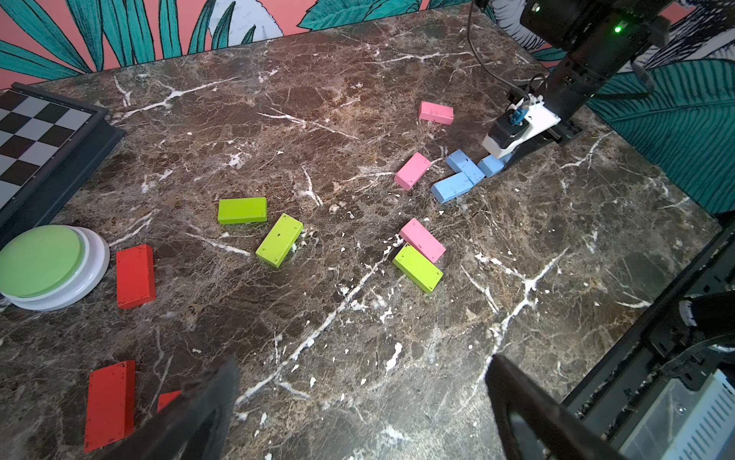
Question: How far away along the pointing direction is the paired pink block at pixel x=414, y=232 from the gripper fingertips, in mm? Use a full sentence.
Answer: Looking down the gripper's axis, the fingertips are behind the paired pink block at pixel x=414, y=232 by 249 millimeters.

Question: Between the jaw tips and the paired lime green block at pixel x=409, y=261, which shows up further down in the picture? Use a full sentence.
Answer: In the picture, the jaw tips appear further down.

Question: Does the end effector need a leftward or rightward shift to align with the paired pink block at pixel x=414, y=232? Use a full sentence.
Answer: To bring the tool in line with the paired pink block at pixel x=414, y=232, nudge it right.

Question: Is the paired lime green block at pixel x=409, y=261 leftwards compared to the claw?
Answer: no

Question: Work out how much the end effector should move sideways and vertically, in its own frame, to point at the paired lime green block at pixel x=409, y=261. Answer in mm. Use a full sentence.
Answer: The alignment correction needed for the paired lime green block at pixel x=409, y=261 in the tool frame is 63 millimeters right and 104 millimeters down.

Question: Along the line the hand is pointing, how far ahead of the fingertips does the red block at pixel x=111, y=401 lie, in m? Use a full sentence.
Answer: The red block at pixel x=111, y=401 lies ahead of the gripper tips, along the gripper axis, by 0.079 meters.

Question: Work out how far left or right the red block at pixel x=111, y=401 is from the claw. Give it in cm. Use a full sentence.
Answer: The lateral move that lines the hand up with the red block at pixel x=111, y=401 is 22.9 centimeters left.

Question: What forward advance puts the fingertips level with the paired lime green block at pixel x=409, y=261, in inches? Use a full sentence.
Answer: The axial distance from the jaws to the paired lime green block at pixel x=409, y=261 is 8.5 inches.

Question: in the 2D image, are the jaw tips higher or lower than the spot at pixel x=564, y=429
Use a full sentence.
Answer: The jaw tips are higher in the 2D image.

